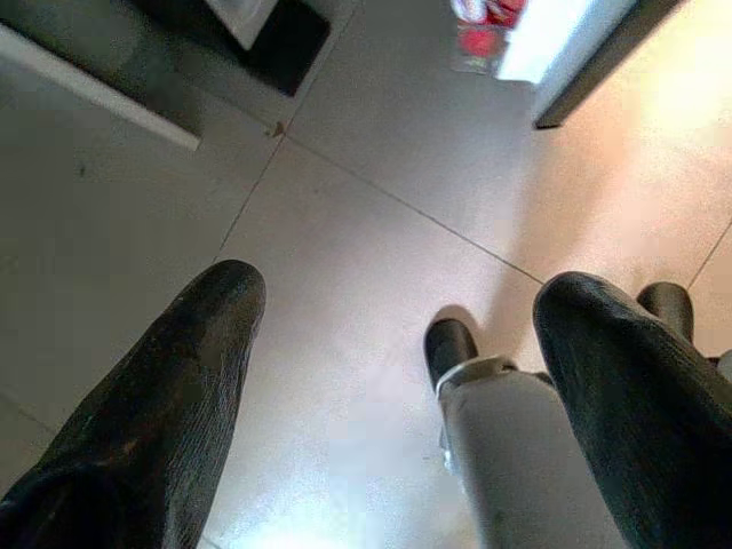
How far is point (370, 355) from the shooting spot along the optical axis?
64.5cm

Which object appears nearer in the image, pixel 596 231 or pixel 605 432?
pixel 605 432

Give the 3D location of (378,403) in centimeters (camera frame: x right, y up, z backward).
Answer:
(1.2, -17.6, -64.5)

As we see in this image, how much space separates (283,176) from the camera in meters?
0.655

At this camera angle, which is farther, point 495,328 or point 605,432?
point 495,328

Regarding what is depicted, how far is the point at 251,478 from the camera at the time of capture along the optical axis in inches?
26.49

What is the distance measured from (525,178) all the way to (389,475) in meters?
0.440

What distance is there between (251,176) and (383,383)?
34.3 cm

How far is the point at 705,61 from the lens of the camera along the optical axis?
59.6 centimetres

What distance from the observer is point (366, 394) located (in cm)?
64.7

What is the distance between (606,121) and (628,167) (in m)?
0.066

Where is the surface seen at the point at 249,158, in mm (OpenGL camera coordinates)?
(-168, 165, -661)

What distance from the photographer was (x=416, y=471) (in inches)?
25.21

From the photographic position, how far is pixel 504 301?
62.4 centimetres

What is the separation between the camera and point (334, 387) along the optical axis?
65.3cm

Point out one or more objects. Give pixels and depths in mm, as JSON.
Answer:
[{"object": "glossy tiled floor", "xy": [344, 253], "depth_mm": 647}]
